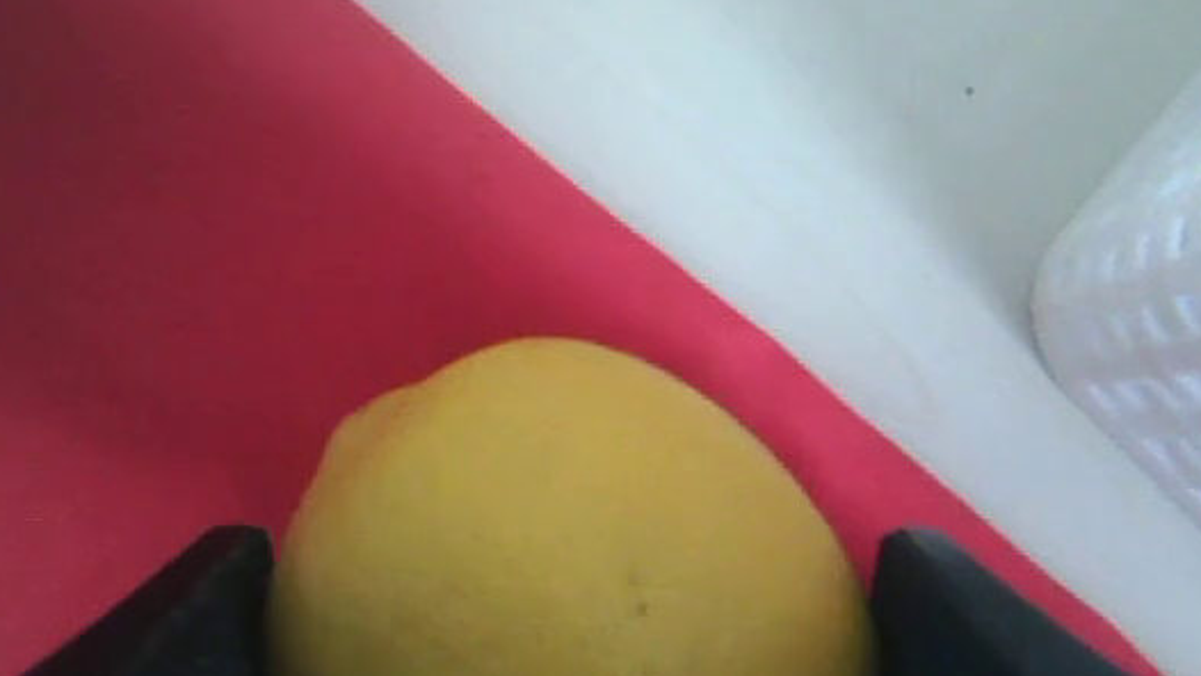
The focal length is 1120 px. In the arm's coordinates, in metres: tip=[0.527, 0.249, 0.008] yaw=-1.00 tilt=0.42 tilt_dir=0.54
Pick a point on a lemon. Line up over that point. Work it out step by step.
Lemon: pixel (569, 638)
Where the gripper would land: (582, 612)
Error right in the image ≈ -0.002 m
Error up in the image ≈ 0.002 m
Image right, in the arm's axes = (cos(yaw), sin(yaw)) = (cos(-1.00), sin(-1.00)) = (0.540, -0.841)
Image up, in the arm's axes = (-sin(yaw), cos(yaw)) = (0.841, 0.540)
Move = error right × image right + error up × image up = -0.002 × (0.540, -0.841) + 0.002 × (0.841, 0.540) = (0.001, 0.003) m
New position = tip + move = (0.527, 0.249) + (0.001, 0.003) = (0.528, 0.252) m
Length of the move = √(0.001² + 0.003²) = 0.003 m
Lined up before moving (within 0.02 m)? 0.003 < 0.02, so yes
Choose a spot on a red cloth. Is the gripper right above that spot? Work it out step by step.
Red cloth: pixel (170, 211)
Where the gripper would land: (582, 612)
Error right in the image ≈ -0.053 m
Error up in the image ≈ 0.045 m
Image right, in the arm's axes = (cos(yaw), sin(yaw)) = (cos(-1.00), sin(-1.00)) = (0.540, -0.841)
Image up, in the arm's axes = (-sin(yaw), cos(yaw)) = (0.841, 0.540)
Move = error right × image right + error up × image up = -0.053 × (0.540, -0.841) + 0.045 × (0.841, 0.540) = (0.009, 0.069) m
New position = tip + move = (0.527, 0.249) + (0.009, 0.069) = (0.536, 0.318) m
Length of the move = √(0.009² + 0.069²) = 0.070 m
Lined up (within 0.02 m)? 0.070 ≥ 0.02, so no
